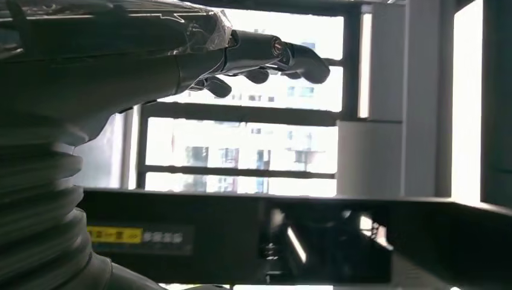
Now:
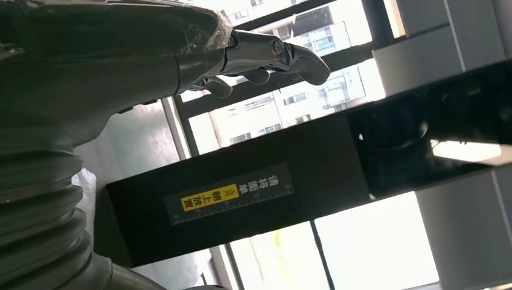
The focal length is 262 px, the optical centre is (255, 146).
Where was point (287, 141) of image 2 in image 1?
[202, 206]
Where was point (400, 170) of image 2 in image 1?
[289, 264]
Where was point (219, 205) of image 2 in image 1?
[118, 245]
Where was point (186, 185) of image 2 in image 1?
[93, 215]
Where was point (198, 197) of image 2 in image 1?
[100, 231]
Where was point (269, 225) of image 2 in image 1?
[159, 278]
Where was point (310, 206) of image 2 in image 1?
[201, 271]
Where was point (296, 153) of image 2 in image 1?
[207, 219]
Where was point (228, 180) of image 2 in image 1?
[137, 224]
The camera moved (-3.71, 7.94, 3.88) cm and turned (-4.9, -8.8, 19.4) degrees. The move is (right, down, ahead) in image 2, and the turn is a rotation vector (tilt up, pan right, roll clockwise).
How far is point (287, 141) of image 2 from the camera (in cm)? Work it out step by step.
In image 1: (202, 206)
Lens distortion: small
Without the rotation = (202, 206) rotated by (4.9, 8.8, -19.4) degrees = (261, 190)
Disparity in y = 190 − 141 = 49 px
Pixels from centre = 190 − 146 = 44 px
Depth = (focal length × move down − pixels from centre × move ahead) / disparity = (262 × 7.94 − 44 × 3.88) / 49 = (2080.28 − 170.72) / 49 = 1909.56 / 49 = 39.0 cm
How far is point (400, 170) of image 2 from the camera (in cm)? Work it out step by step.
In image 1: (289, 264)
Lens distortion: small
Without the rotation = (289, 264) rotated by (4.9, 8.8, -19.4) degrees = (363, 218)
Disparity in y = 218 − 170 = 48 px
Pixels from centre = 218 − 146 = 72 px
Depth = (focal length × move down − pixels from centre × move ahead) / disparity = (262 × 7.94 − 72 × 3.88) / 48 = (2080.28 − 279.36) / 48 = 1800.92 / 48 = 37.5 cm
